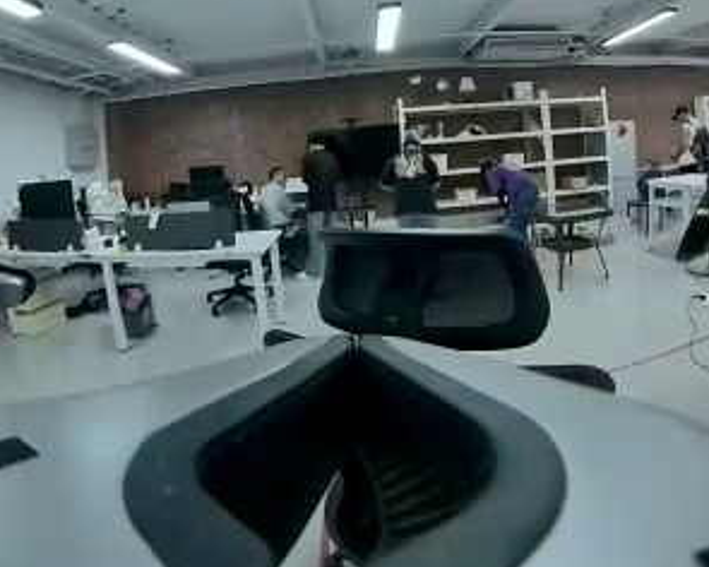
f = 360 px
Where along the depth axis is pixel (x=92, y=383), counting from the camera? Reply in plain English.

It's about 226 centimetres away.

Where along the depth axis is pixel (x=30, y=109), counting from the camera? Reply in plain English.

It's about 362 centimetres away.

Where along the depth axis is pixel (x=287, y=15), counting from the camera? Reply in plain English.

It's about 318 centimetres away.

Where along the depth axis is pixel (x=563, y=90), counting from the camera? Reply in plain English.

It's about 440 centimetres away.

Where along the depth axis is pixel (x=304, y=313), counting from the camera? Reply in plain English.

It's about 323 centimetres away.

